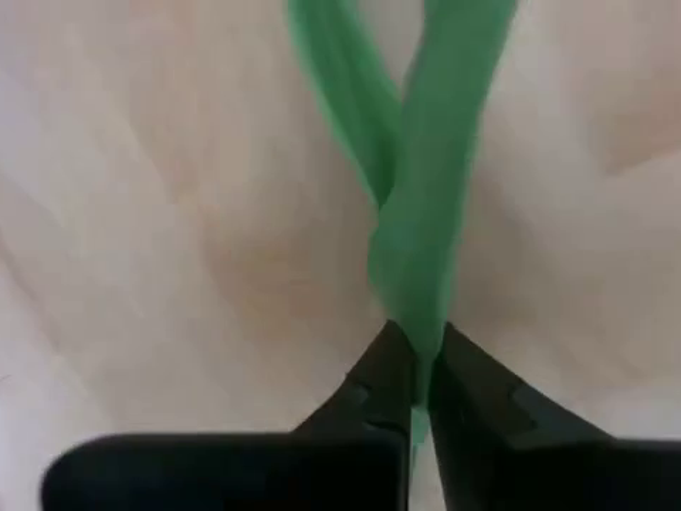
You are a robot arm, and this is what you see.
| line length the surface at 271,376 to the surface at 274,290 | 23 millimetres |
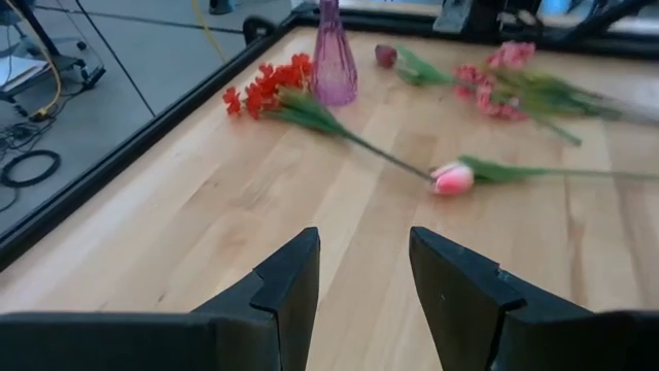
| line length the surface at 153,243 to the surface at 67,39 | 3585 millimetres |
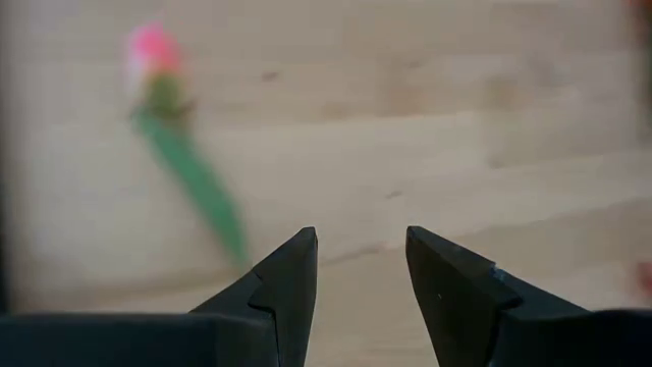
| line length the surface at 109,259 to the surface at 335,255 | 135 millimetres |
